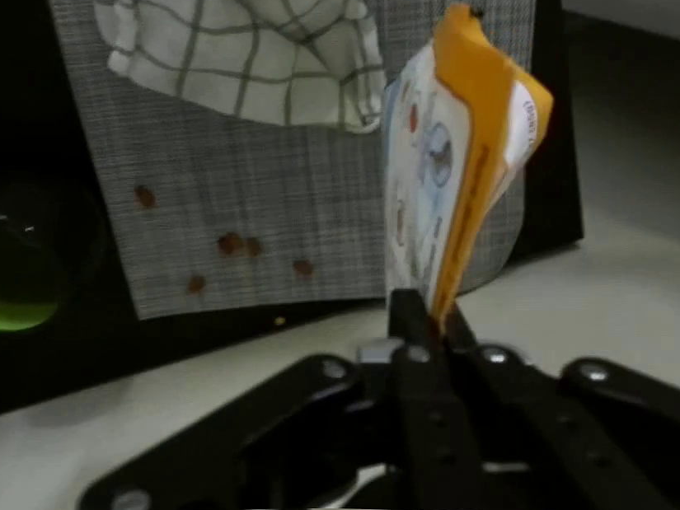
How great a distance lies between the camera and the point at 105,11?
370 millimetres

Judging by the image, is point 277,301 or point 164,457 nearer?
point 164,457

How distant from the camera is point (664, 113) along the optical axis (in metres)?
0.675

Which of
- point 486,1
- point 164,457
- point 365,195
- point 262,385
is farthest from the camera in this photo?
point 365,195

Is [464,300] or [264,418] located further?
[464,300]

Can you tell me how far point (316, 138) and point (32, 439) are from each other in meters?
0.366

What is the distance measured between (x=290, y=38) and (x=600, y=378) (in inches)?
13.26

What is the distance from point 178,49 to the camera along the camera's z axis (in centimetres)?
35.8

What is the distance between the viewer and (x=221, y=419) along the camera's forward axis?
0.335 feet

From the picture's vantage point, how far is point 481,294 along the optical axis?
1.757 feet

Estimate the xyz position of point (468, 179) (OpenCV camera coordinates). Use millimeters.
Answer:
(31, -18, 147)

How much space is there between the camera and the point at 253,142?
1.517 ft

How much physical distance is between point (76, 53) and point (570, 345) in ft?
1.378

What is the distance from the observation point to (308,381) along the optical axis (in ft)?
0.375

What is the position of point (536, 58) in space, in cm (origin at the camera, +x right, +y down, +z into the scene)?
(14.6, -14.7, 46.5)

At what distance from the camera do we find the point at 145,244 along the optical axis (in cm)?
49.0

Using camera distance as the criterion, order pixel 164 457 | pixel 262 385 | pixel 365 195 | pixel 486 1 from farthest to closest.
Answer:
pixel 365 195 > pixel 486 1 > pixel 262 385 > pixel 164 457

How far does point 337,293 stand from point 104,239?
201mm

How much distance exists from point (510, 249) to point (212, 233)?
25.7cm

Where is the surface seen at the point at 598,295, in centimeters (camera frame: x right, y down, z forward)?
(21.1, 3.3, 50.6)

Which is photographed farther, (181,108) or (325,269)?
(325,269)

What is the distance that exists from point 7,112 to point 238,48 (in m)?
0.189

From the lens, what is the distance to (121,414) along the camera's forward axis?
20.52 inches
